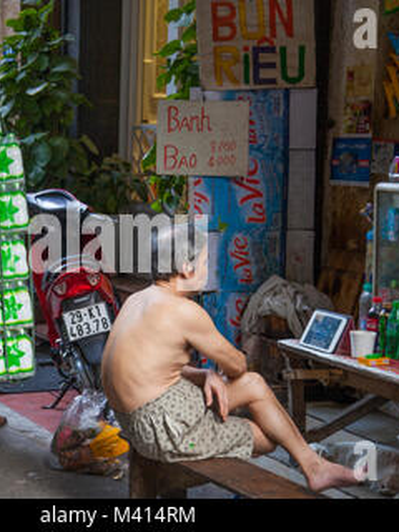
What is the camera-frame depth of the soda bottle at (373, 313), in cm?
596.7
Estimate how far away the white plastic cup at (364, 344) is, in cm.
581.6
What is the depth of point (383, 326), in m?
5.87
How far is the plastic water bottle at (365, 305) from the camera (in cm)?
617.2
